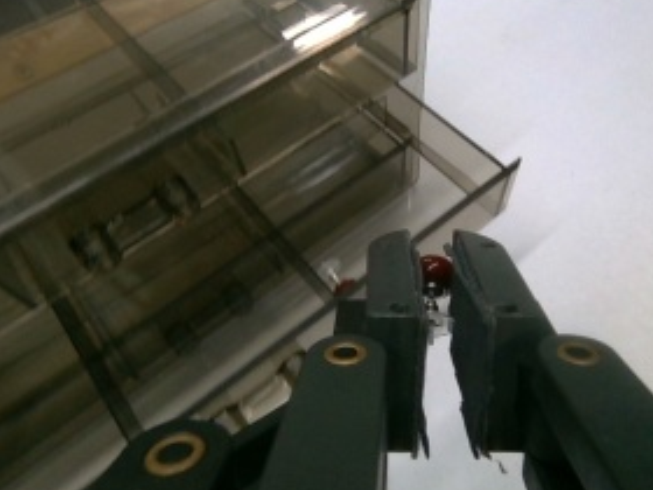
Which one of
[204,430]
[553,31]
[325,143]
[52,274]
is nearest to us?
[204,430]

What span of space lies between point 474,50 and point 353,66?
0.169m

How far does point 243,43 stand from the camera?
0.533 ft

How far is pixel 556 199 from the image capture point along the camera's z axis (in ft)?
0.787

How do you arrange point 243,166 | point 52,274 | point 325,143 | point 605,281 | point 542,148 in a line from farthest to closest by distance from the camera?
point 542,148, point 605,281, point 325,143, point 243,166, point 52,274

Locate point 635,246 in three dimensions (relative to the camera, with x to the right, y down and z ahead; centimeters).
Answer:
(14.4, 0.1, 22.2)

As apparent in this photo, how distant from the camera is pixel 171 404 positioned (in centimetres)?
20.8

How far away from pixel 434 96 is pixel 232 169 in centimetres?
16.3

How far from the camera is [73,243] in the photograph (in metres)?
0.142

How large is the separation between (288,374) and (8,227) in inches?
3.11

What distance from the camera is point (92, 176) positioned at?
0.134 m

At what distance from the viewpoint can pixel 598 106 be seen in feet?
0.883

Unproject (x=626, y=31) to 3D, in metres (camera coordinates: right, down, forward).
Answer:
(0.189, -0.135, 0.300)

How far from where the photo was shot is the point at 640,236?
0.224 meters

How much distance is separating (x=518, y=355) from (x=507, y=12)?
12.13 inches

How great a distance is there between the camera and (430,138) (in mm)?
196

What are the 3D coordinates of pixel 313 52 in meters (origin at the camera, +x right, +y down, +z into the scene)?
(-0.003, -0.057, 0.151)

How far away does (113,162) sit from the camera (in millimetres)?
136

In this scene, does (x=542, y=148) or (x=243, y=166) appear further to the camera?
(x=542, y=148)

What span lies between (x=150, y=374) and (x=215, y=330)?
0.030 metres

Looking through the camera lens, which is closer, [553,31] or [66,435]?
[66,435]

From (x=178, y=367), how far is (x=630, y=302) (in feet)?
0.642

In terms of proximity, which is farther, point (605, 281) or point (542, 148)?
point (542, 148)
